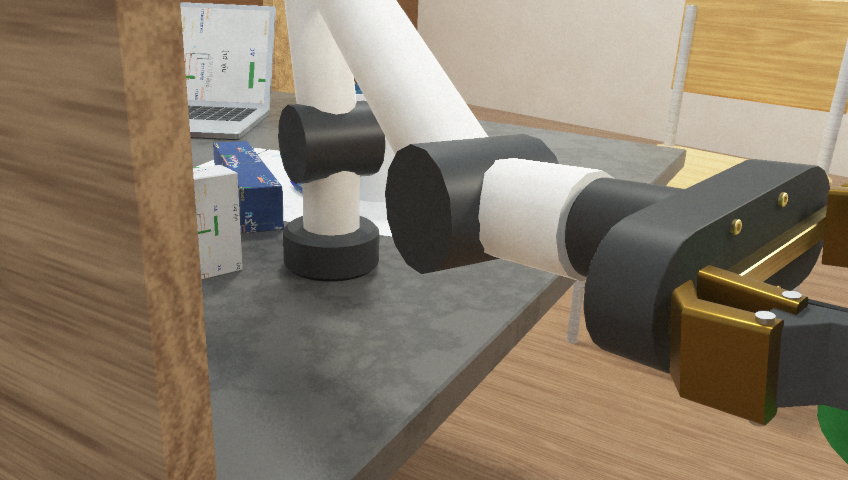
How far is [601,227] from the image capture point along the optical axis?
0.862ft

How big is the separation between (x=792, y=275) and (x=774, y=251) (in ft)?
0.12

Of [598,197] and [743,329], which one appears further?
[598,197]

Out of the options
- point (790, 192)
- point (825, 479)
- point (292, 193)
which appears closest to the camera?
point (790, 192)

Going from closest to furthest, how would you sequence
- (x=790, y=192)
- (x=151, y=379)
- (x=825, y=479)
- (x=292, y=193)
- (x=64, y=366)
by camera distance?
(x=151, y=379) → (x=64, y=366) → (x=790, y=192) → (x=292, y=193) → (x=825, y=479)

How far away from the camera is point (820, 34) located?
5.156 ft

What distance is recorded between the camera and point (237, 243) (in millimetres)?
564

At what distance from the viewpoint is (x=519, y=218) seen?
0.29 metres

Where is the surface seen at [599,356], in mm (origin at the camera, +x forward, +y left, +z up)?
(1713, -433, -287)

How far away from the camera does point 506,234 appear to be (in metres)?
0.30

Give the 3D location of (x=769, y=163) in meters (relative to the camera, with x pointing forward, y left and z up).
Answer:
(0.267, -0.133, 0.029)

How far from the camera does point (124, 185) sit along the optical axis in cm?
18.5

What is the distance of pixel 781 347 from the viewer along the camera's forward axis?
174mm

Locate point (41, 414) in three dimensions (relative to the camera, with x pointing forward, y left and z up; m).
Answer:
(0.244, 0.134, -0.061)

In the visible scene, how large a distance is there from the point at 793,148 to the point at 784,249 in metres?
3.95

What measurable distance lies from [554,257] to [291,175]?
31.9cm

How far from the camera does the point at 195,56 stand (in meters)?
1.21

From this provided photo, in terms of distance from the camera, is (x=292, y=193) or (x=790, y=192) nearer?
(x=790, y=192)

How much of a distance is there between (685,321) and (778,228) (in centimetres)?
9.0

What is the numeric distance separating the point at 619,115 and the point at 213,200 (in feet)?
13.56

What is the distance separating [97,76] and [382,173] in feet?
1.88

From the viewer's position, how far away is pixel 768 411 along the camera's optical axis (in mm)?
177

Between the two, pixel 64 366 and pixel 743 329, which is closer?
pixel 743 329
